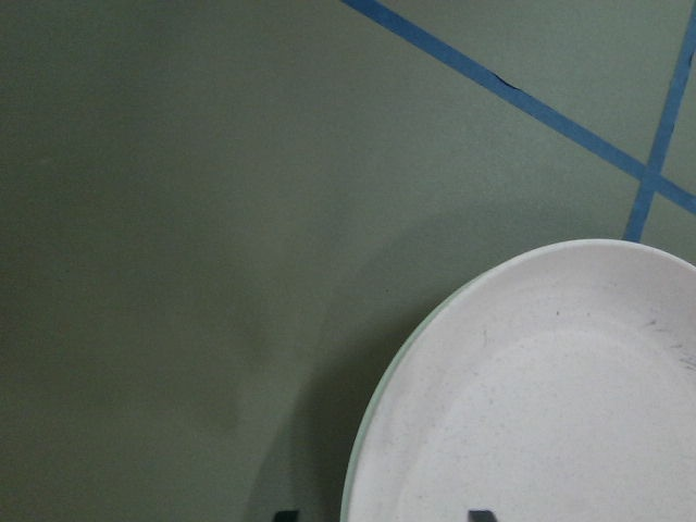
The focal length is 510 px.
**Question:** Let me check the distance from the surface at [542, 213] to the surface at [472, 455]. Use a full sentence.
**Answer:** The surface at [542, 213] and the surface at [472, 455] sit about 121 millimetres from each other.

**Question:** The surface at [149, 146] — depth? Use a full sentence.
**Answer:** The camera sees the surface at [149, 146] at a depth of 212 millimetres.

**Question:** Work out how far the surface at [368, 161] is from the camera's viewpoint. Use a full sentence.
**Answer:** Relative to the camera, the surface at [368, 161] sits at a depth of 232 millimetres.

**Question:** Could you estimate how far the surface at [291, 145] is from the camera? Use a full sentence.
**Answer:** Seen from the camera, the surface at [291, 145] lies at a depth of 226 millimetres.

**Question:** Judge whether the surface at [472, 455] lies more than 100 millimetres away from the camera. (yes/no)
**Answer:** Yes.

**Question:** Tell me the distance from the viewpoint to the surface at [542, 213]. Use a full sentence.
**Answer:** The surface at [542, 213] appears at a camera distance of 251 millimetres.

